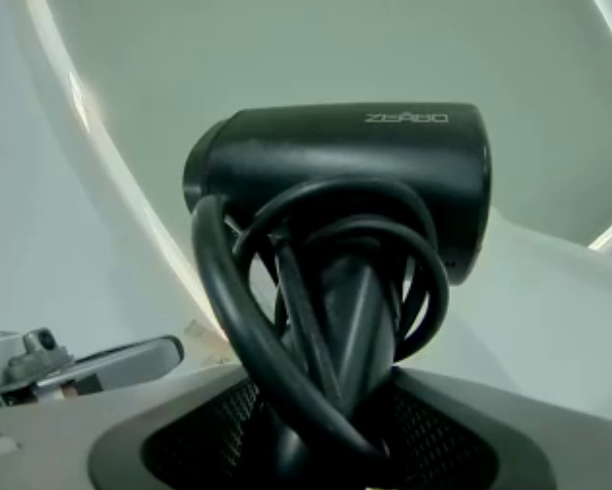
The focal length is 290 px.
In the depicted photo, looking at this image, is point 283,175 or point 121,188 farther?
point 121,188

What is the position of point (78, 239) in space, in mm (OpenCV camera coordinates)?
(-608, -9, 680)

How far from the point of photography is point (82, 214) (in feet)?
2.16

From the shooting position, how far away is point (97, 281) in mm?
701

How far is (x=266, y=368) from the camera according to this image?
7.7cm

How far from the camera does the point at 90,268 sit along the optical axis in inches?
27.34

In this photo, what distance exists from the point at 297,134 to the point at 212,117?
2.277 ft

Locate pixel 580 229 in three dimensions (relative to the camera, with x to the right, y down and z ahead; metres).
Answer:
(0.815, -0.037, 0.667)

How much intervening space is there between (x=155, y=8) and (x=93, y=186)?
0.54 meters

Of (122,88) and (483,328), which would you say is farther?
(122,88)

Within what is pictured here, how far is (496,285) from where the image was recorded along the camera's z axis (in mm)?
429

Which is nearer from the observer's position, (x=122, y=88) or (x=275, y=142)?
(x=275, y=142)

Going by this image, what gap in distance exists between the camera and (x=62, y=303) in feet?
2.44

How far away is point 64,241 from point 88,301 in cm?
17.8

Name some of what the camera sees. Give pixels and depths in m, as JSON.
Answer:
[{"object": "hair dryer", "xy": [345, 192], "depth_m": 0.104}]

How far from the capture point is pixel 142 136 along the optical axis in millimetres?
731

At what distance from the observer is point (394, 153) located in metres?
0.11

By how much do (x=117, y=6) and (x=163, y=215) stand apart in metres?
0.68
